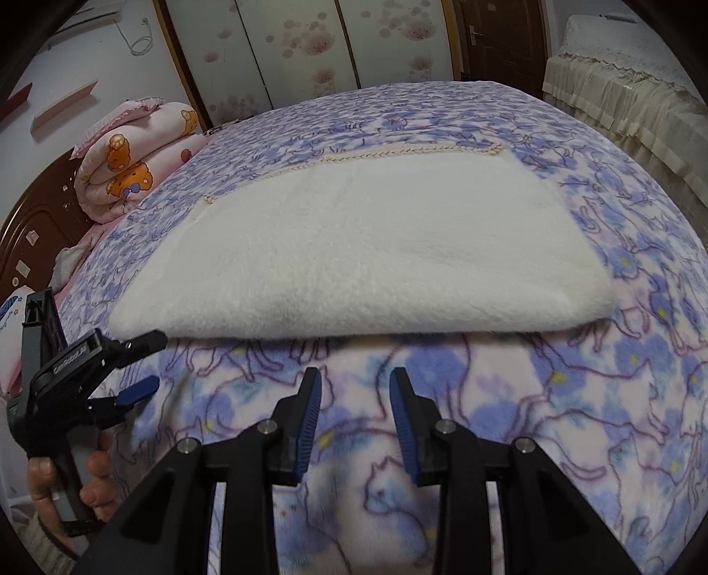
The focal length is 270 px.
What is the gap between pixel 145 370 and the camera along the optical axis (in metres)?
0.230

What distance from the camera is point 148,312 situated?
0.827 ft

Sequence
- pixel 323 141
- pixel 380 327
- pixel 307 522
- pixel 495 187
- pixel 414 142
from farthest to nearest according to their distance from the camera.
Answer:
pixel 323 141
pixel 414 142
pixel 495 187
pixel 380 327
pixel 307 522

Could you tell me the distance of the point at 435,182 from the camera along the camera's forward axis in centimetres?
28.3

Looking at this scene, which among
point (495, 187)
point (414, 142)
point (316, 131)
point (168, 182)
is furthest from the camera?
point (168, 182)

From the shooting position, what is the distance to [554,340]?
0.166 m

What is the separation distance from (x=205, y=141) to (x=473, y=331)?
1536 millimetres

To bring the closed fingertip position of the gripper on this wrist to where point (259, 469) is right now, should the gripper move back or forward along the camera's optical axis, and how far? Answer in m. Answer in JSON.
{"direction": "back", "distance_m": 0.077}

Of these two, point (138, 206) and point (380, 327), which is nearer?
point (380, 327)

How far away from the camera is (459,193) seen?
26.6 centimetres

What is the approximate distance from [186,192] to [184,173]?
26.3 centimetres

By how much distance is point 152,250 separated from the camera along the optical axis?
1.339ft

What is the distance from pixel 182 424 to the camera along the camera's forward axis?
18.4 centimetres

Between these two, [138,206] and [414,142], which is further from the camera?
[138,206]

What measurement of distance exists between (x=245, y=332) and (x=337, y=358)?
0.080 meters

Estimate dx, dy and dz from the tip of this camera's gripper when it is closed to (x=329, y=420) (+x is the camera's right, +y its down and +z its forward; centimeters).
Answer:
(-1.8, 4.0, 3.8)

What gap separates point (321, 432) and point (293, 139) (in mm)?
649

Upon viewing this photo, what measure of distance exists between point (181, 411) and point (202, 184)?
59.9 centimetres

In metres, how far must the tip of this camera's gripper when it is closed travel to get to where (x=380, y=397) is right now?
0.051

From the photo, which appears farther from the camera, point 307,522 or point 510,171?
point 510,171

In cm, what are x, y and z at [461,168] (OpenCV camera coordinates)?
(13.8, -17.7, 30.2)

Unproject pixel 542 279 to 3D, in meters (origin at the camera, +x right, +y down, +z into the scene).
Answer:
(0.153, -0.020, 0.183)

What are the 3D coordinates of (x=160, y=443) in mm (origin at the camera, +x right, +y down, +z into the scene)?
(-178, 127, 175)

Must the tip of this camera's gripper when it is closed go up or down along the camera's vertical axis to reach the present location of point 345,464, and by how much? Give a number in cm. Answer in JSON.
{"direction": "down", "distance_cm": 6.2}

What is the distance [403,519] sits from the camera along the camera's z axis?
11.7 cm

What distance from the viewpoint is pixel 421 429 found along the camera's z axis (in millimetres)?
77

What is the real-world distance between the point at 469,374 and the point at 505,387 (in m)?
0.028
